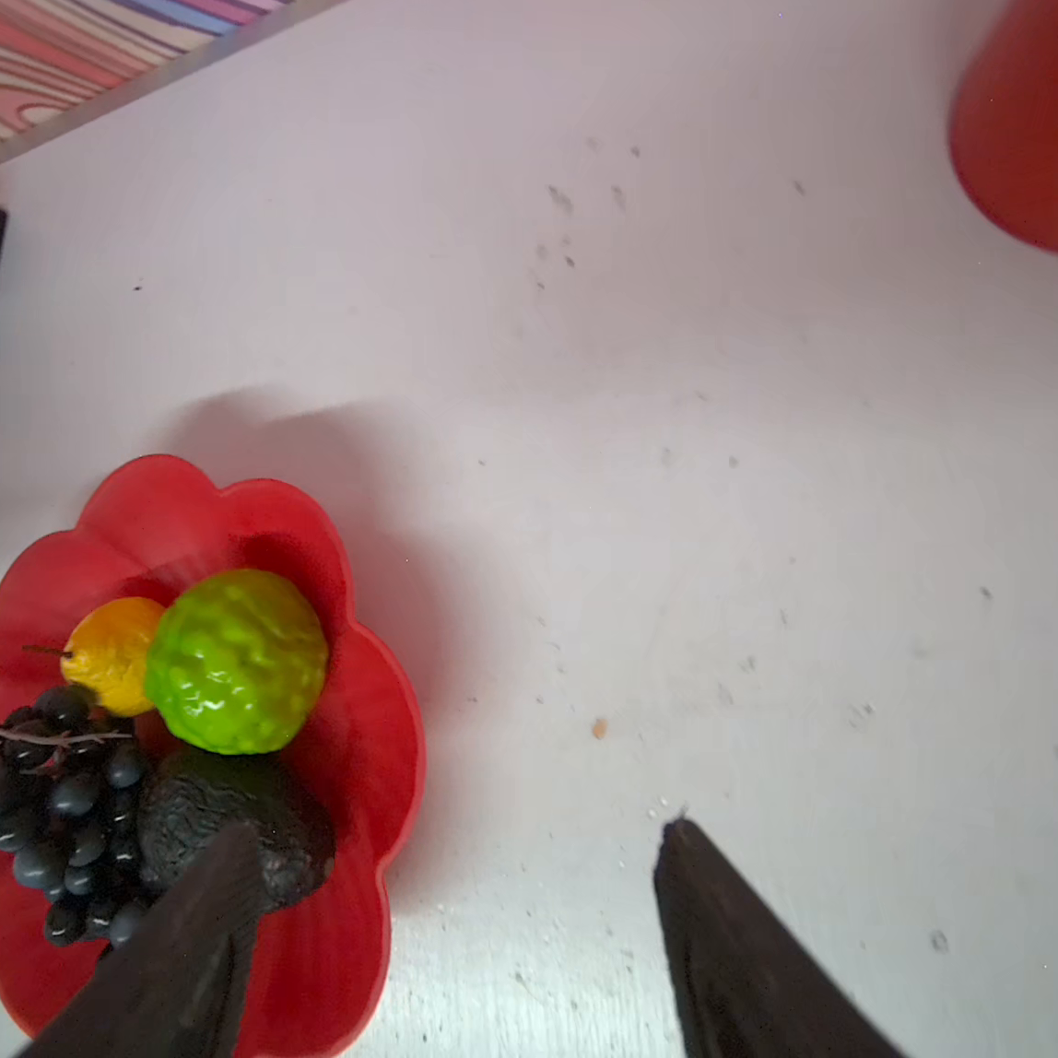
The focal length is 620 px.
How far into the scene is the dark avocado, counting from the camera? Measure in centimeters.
Depth: 25.6 cm.

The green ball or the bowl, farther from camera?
The bowl, by depth.

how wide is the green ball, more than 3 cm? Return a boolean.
true

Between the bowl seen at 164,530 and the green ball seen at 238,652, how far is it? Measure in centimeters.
10.0 cm or so.

